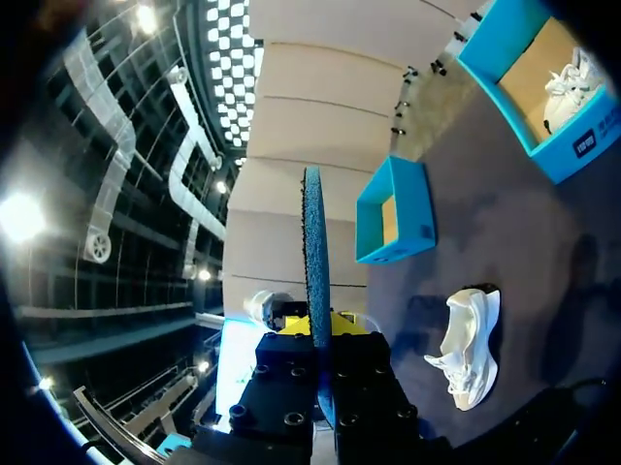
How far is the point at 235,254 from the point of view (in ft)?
6.33

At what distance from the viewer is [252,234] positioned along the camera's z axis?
194.7cm

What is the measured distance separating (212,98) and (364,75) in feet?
14.69

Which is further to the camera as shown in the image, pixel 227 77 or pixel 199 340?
pixel 199 340

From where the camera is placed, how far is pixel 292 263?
2.01m

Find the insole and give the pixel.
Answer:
(312, 272)

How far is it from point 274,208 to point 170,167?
3.98 meters

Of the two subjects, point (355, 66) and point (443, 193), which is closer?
point (443, 193)

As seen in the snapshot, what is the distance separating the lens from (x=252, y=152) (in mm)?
2191

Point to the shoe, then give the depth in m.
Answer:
(471, 350), 0.255 m

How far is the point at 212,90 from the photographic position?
12.206 feet

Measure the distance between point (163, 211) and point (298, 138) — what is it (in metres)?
4.23

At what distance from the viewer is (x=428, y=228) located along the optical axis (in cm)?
56.0

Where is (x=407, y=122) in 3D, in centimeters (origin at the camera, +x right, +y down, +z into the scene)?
(103.5, -145.1, 211.1)

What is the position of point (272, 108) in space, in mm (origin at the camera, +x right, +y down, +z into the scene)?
(-616, -1547, 2013)

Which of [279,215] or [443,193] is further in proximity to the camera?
[279,215]

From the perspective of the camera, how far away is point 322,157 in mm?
2345

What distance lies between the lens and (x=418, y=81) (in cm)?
172.2

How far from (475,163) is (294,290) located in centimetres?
190.6
